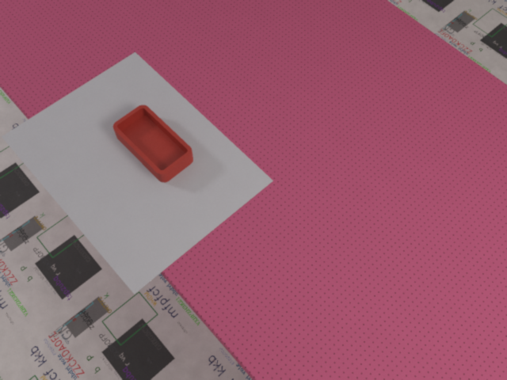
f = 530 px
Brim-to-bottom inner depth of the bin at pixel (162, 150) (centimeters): 2.7
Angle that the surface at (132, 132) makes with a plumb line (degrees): 90
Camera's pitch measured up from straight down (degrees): 28
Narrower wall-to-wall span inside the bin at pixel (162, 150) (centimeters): 7.3
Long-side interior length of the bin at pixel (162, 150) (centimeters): 15.5
